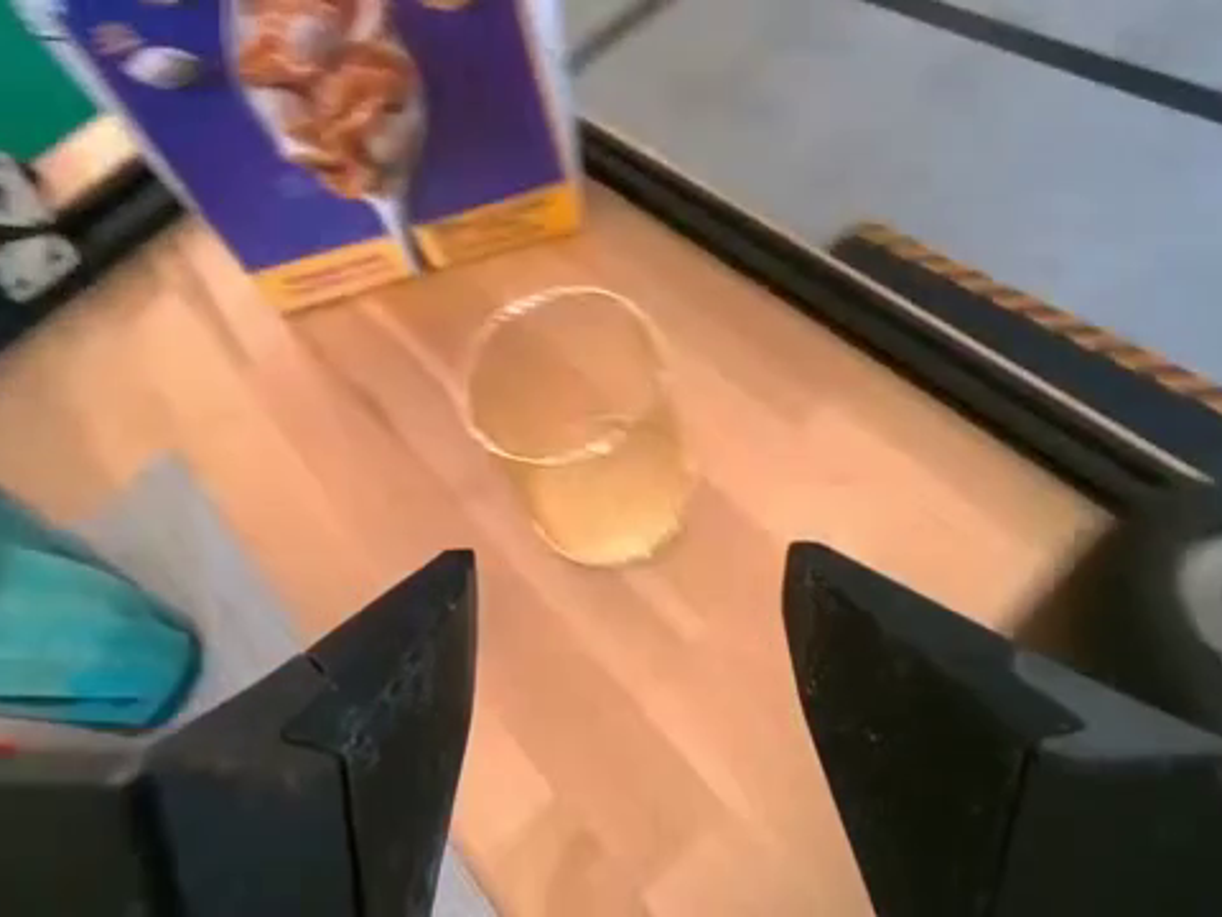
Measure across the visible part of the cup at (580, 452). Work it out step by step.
Actual size ≈ 12.7 cm
Edges: (544, 291), (606, 564)
Size in pixels = sqrt((606 - 544)^2 + (564 - 291)^2) = 280 px
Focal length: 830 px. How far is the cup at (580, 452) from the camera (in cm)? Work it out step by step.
Depth = focal length * actual size / size in pixels = 830 * 12.7 / 280 = 37.6 cm
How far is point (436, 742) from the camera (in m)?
0.08
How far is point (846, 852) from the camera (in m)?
0.30
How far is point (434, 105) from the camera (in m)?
0.41
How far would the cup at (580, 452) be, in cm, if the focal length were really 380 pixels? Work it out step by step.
Depth = focal length * actual size / size in pixels = 380 * 12.7 / 280 = 17.2 cm
